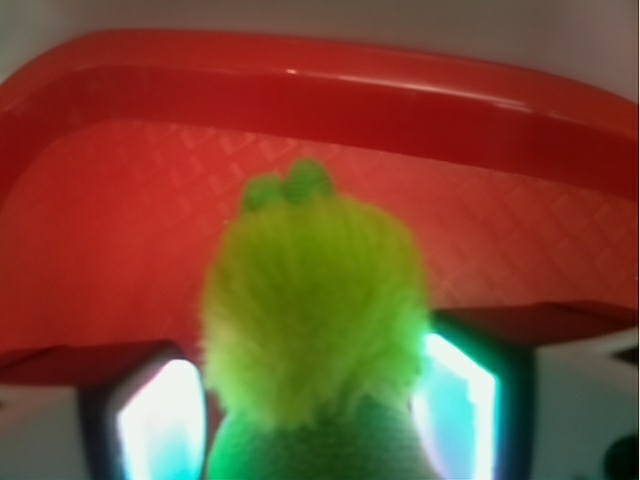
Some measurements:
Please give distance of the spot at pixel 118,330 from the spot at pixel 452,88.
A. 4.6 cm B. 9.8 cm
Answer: B
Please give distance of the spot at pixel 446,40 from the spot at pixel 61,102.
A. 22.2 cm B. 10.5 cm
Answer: B
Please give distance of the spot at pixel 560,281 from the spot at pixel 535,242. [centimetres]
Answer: 1.0 cm
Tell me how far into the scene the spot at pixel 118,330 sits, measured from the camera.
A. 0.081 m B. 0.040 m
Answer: A
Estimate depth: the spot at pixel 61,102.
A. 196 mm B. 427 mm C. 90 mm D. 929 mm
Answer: C
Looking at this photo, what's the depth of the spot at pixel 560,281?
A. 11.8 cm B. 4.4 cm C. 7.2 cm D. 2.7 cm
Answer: C
